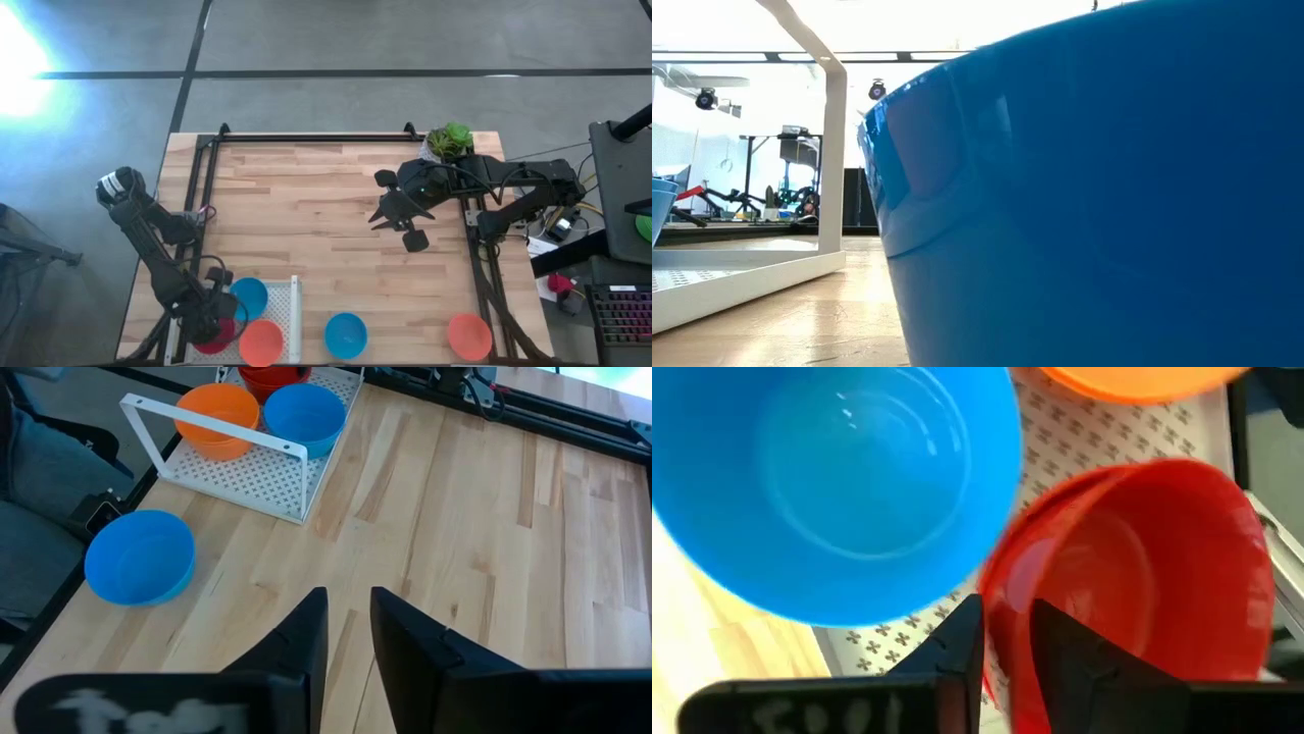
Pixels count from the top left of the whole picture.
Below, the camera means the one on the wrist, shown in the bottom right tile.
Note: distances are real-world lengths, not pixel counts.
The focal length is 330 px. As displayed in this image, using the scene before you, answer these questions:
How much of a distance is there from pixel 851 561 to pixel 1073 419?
0.12 metres

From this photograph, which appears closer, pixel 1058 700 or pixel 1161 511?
pixel 1058 700

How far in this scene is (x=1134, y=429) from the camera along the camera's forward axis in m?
0.16

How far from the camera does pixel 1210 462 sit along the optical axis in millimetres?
168

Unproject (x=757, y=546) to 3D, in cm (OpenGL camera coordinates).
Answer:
(-8.4, 0.2, -12.3)

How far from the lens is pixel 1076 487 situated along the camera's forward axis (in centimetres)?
11.0

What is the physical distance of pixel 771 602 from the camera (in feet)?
0.37

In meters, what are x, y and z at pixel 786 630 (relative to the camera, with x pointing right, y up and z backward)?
(-0.101, -0.040, -0.171)

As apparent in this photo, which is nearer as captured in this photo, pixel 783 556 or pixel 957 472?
pixel 783 556

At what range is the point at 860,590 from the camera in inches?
5.28

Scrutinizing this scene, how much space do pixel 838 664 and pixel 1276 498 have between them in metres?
0.25

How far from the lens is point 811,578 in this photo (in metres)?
0.13

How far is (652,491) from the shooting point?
9.6cm

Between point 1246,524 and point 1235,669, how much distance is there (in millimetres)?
59

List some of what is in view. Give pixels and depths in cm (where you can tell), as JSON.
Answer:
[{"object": "blue bowl", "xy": [846, 479], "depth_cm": 14.9}, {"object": "red bowl", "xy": [1131, 571], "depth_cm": 15.8}, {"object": "orange bowl", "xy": [1131, 379]}]

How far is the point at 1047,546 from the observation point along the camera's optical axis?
0.311ft

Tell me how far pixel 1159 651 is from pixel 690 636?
0.768 feet

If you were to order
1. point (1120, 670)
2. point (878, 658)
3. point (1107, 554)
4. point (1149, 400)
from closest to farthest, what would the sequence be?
point (1120, 670)
point (1149, 400)
point (1107, 554)
point (878, 658)
